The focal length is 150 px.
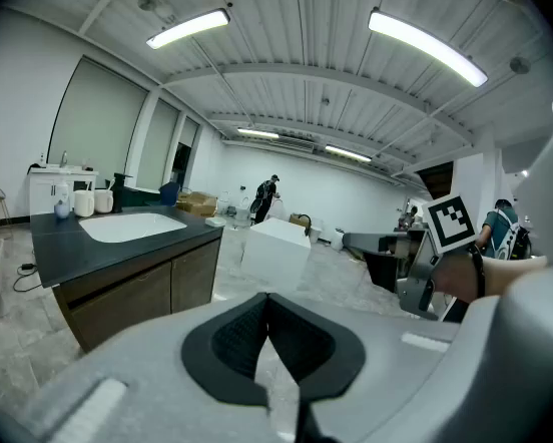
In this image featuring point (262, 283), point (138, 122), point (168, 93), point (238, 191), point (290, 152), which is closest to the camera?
point (262, 283)

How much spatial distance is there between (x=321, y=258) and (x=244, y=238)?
174.3cm

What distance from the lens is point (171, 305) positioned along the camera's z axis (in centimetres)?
51.8

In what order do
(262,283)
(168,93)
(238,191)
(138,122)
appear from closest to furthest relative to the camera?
(262,283) < (138,122) < (168,93) < (238,191)

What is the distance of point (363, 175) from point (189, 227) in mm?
5251

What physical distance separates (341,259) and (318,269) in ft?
4.265

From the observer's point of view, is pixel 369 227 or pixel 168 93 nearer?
pixel 168 93

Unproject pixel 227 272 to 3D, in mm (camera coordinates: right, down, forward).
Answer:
(-577, 610, 1704)

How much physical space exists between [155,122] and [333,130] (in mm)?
3984

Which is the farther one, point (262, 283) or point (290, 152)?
point (290, 152)

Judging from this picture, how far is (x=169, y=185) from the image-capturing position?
2.276 metres

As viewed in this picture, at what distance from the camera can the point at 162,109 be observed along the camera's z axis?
237.7 cm

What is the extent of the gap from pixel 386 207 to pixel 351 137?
9.210 ft

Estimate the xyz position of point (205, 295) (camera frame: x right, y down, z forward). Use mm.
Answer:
(-437, 464, 833)

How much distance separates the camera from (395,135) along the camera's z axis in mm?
2466

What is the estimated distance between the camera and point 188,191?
4005 millimetres

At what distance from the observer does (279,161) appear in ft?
15.860

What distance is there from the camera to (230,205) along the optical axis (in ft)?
16.918

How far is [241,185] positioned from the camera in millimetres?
5092

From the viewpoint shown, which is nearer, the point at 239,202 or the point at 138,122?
the point at 138,122

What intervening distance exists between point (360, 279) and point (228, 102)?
4.733 metres

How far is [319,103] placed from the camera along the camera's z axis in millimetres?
2362

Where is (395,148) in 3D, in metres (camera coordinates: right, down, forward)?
(2.745, -1.653, 2.815)
